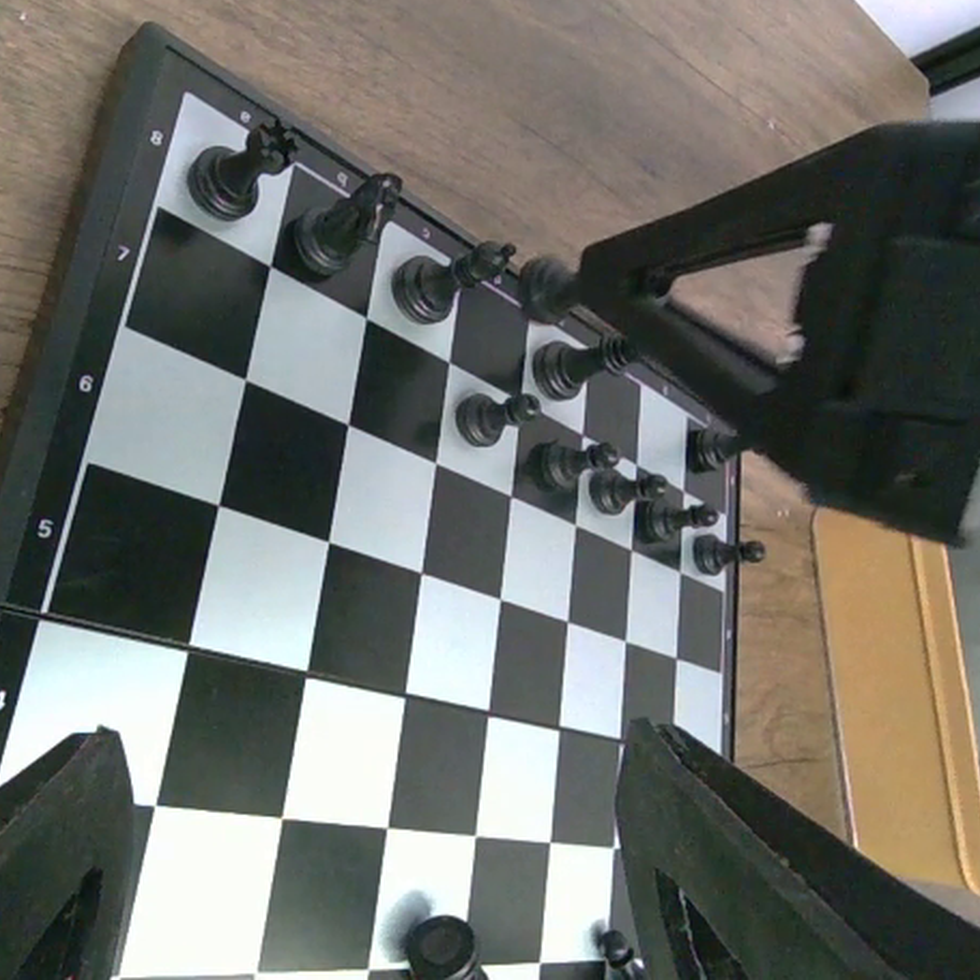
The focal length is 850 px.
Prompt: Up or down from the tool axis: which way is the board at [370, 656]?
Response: down

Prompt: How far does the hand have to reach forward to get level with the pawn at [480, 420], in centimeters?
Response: 15.5 cm

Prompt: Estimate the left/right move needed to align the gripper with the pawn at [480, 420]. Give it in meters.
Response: right by 0.030 m

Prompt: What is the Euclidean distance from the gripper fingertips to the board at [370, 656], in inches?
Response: 4.7 in

